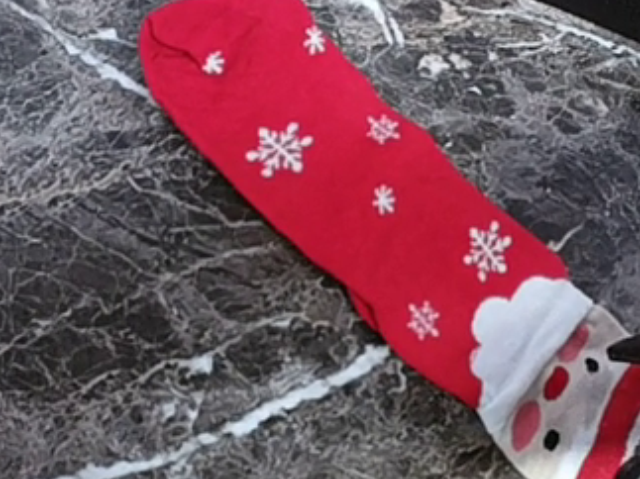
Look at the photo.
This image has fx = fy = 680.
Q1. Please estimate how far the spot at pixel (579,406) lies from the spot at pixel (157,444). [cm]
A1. The distance separating the spot at pixel (579,406) and the spot at pixel (157,444) is roughly 15.7 cm.

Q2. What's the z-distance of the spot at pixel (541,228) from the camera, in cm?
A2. The camera is separated from the spot at pixel (541,228) by 28.3 cm.

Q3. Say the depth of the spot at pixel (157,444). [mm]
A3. The spot at pixel (157,444) appears at a camera distance of 213 mm.

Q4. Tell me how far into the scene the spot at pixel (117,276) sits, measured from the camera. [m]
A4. Along the camera's viewing axis, the spot at pixel (117,276) is 0.230 m out.

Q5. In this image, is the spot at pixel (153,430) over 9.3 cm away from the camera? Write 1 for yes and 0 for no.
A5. 1

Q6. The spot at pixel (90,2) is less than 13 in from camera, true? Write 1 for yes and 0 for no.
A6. 1

